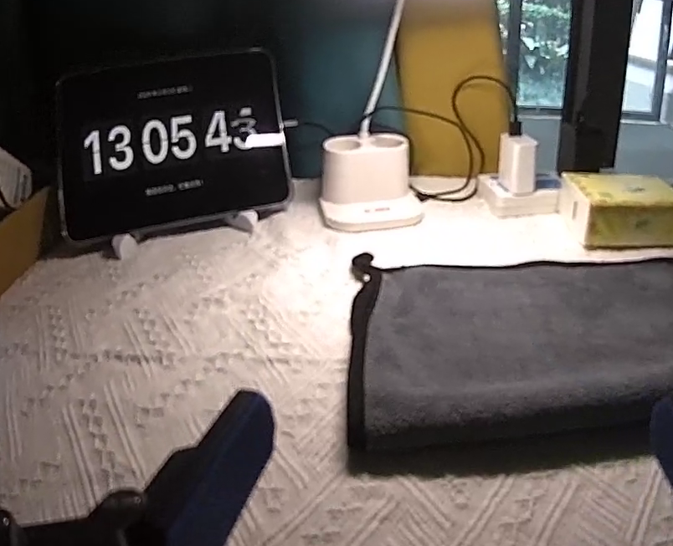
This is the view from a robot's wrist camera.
- Find the distance between pixel column 213, row 114 and pixel column 378, row 453. (Unit: metres) Leave out the unit.
= 0.401
- Based on this photo, what's the distance between pixel column 177, row 255 and pixel column 42, row 285? (Unit: metres) Leave out the unit.
= 0.144
- Pixel column 42, row 285 or pixel column 213, row 114, farther from camera?
= pixel column 213, row 114
- Which is more close to camera, pixel column 614, row 526 or pixel column 378, row 453?
= pixel column 614, row 526
- pixel column 56, row 264 further than 0.31 metres from cam
Yes or no?
= yes
- What is the distance between the camera and pixel column 177, row 255? (Unit: metres) Leave out the unit.
= 0.480
- What's the as-the-crow-flies distance from pixel column 614, row 526 to pixel column 56, row 264? (Unit: metres) Leave out the unit.
= 0.520
- Depth estimate for pixel column 476, row 242, please. (Unit: metres) Leave out the unit.
= 0.481
